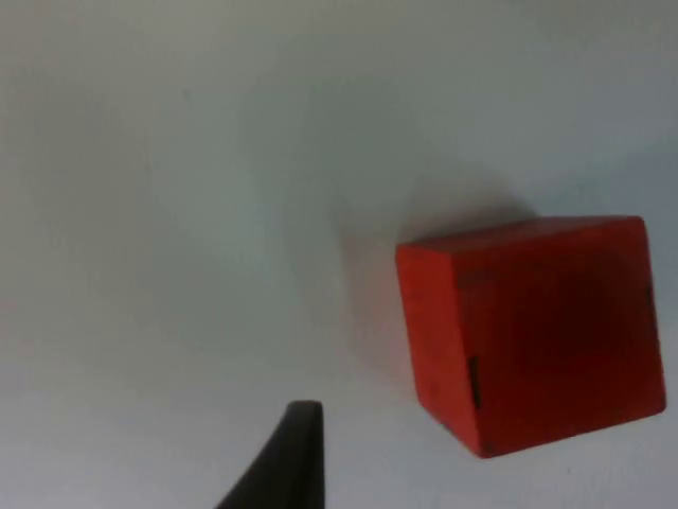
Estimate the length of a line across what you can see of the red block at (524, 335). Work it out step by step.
True size ≈ 6.6 cm
Endpoints: (411, 355), (654, 313)
Size in pixels = √((654 - 411)² + (355 - 313)²) = 247 px
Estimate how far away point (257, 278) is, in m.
0.184
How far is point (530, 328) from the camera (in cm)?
14.9
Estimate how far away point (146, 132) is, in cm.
17.7
